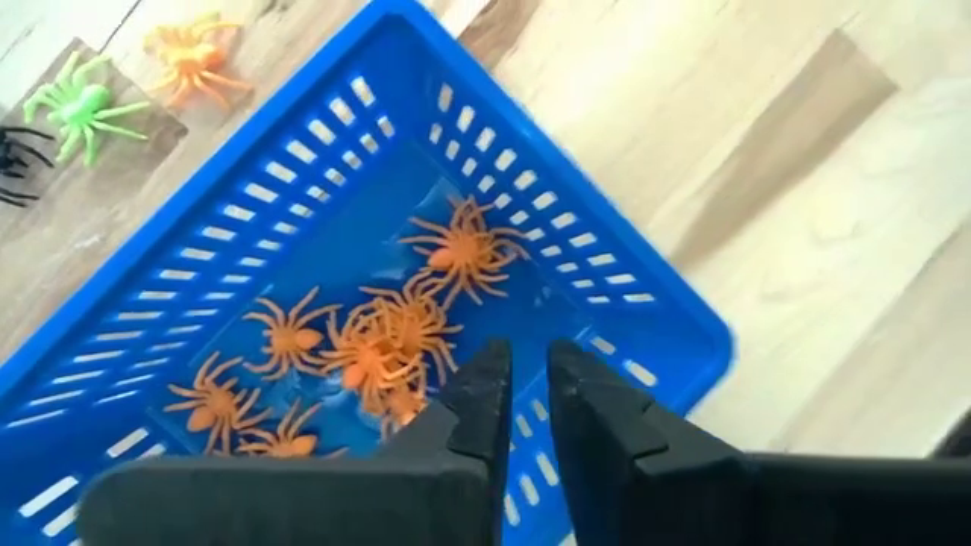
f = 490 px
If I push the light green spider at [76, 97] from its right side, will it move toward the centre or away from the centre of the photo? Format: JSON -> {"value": "away from the centre"}
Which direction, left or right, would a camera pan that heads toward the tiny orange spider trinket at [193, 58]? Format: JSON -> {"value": "left"}
